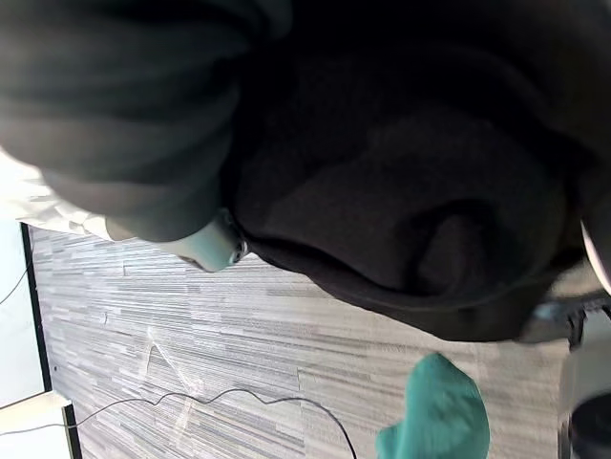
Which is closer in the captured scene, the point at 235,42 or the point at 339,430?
the point at 235,42

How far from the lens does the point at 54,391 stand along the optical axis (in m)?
1.855

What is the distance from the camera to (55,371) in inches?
72.10

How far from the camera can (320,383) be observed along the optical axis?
754 millimetres

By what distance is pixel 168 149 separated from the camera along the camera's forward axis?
7.2 centimetres

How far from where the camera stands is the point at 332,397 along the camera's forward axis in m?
0.733

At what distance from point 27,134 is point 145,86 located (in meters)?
0.028

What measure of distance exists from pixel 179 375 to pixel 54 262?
1.400 meters

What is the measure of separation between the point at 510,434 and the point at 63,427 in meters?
2.199

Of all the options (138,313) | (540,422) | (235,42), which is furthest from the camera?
(138,313)

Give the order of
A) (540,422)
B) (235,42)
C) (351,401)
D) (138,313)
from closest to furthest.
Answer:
1. (235,42)
2. (540,422)
3. (351,401)
4. (138,313)

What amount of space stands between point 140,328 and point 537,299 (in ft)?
4.522

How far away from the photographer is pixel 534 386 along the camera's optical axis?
1.625 feet

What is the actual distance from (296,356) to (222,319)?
0.297 metres

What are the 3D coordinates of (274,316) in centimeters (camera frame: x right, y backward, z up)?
(-6.8, -83.6, -21.9)

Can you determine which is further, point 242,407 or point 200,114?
point 242,407

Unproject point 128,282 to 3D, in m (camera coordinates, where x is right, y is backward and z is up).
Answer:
(-0.763, -1.300, -0.189)

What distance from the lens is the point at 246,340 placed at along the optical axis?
898mm

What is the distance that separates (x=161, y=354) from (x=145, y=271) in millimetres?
346

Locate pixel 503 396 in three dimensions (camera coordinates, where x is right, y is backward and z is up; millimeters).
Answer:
(373, -521, -283)

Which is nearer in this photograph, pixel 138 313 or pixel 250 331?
pixel 250 331

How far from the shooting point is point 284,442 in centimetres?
82.2

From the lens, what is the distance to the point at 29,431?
60.36 inches
